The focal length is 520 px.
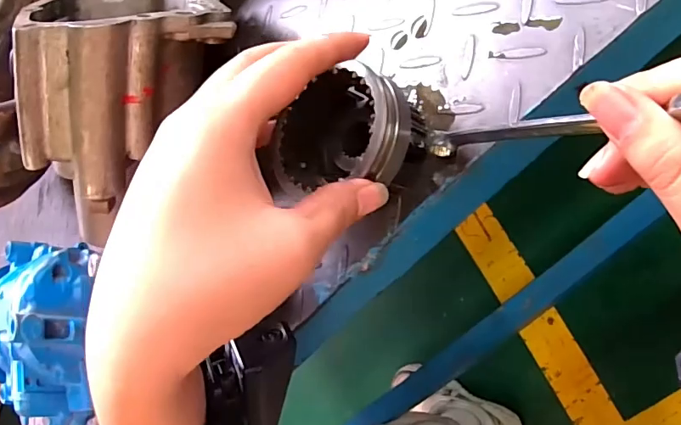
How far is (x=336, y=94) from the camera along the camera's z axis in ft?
0.900

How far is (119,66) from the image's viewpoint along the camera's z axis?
0.243m

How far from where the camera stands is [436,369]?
0.709 metres

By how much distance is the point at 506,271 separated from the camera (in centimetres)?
92.6

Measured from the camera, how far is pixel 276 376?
0.784 feet

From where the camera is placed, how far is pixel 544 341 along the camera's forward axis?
85.6 cm

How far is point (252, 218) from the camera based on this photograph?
164 mm

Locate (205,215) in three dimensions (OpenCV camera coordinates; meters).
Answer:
(-0.042, 0.000, 0.159)

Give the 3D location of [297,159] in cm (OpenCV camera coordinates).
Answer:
(-2.1, -2.7, 26.0)

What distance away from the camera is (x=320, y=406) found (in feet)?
3.807

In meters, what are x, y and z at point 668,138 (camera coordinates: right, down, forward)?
(0.085, -0.023, 0.117)

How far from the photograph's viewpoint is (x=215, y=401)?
0.696ft
